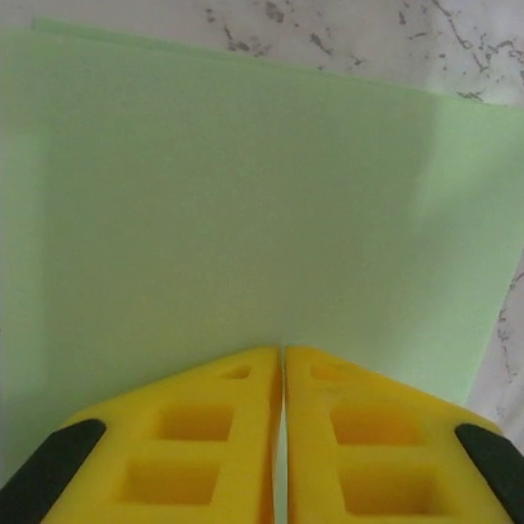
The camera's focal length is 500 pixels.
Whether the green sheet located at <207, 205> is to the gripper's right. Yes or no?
no
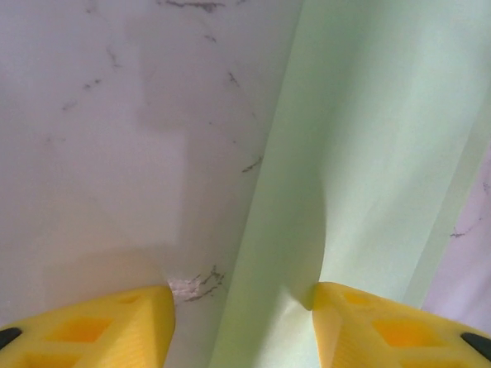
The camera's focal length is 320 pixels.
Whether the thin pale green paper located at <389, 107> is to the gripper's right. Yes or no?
yes
